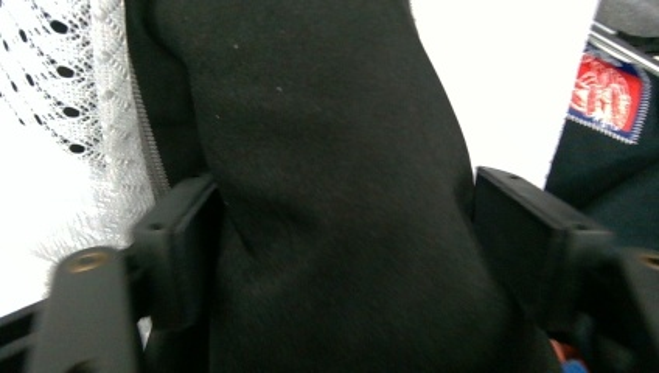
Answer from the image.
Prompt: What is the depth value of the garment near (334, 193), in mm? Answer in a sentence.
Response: The distance from the camera to the garment near (334, 193) comes out to 75 mm.

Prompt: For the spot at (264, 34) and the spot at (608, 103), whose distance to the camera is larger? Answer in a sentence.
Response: Depth comparison of the spot at (264, 34) and the spot at (608, 103): the farther is the spot at (608, 103).

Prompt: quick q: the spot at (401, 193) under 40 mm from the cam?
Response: No.

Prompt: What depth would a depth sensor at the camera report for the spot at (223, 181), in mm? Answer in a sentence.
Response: The range from the camera to the spot at (223, 181) is 81 mm.

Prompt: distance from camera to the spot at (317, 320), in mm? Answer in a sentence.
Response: The spot at (317, 320) has a depth from the camera of 72 mm.

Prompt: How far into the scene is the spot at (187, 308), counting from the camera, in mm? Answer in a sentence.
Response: The distance between the lens and the spot at (187, 308) is 70 mm.

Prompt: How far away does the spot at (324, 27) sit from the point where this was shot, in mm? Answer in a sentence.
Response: The distance between the lens and the spot at (324, 27) is 79 mm.

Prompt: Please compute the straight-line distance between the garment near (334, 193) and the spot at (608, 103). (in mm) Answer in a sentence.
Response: In the real scene, the garment near (334, 193) and the spot at (608, 103) are separated by 244 mm, point to point.

